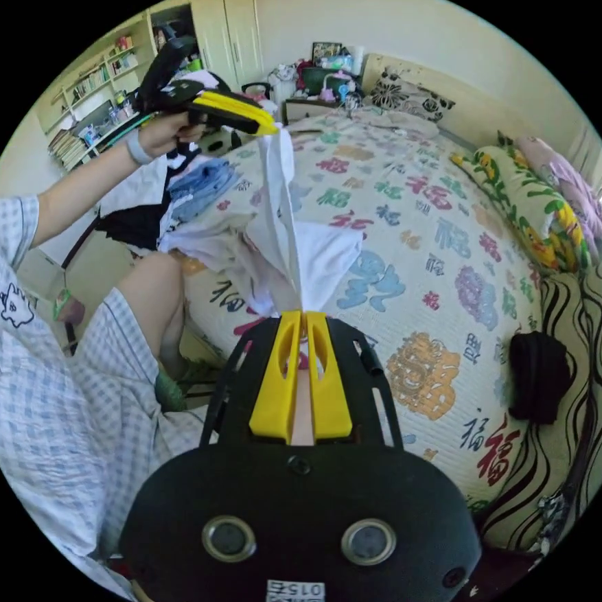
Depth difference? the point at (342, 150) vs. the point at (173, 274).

306 millimeters

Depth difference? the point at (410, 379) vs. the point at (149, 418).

87 millimeters

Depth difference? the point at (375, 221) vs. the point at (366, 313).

109 millimeters

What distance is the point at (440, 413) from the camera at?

309 millimeters

